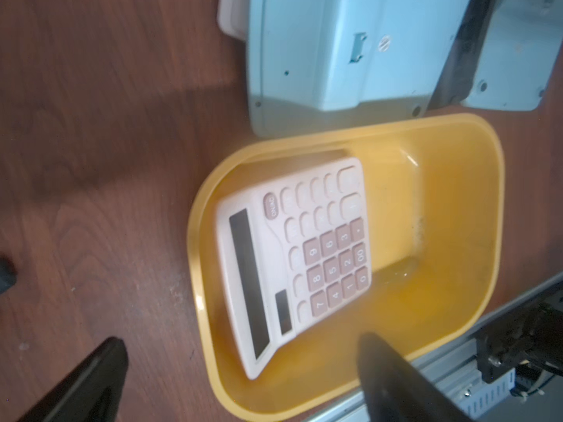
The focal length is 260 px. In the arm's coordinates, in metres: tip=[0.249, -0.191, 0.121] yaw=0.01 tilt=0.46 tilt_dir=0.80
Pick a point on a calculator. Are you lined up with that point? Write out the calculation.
Calculator: at (292, 228)
Spot straight below the gripper: (195, 243)
Gap right in the picture ≈ 0.062 m
Gap up in the picture ≈ 0.014 m
Picture right, in the arm's axes = (cos(yaw), sin(yaw)) = (cos(0.01), sin(0.01)) = (1.000, 0.010)
Picture up, in the arm's axes = (-sin(yaw), cos(yaw)) = (-0.010, 1.000)
Move = gap right × picture right + gap up × picture up = 0.062 × (1.000, 0.010) + 0.014 × (-0.010, 1.000) = (0.062, 0.015) m
Goal = tip + move = (0.249, -0.191) + (0.062, 0.015) = (0.311, -0.176) m
Length of the move = √(0.062² + 0.015²) = 0.064 m
Lined up (within 0.02 m)? 0.064 ≥ 0.02, so no
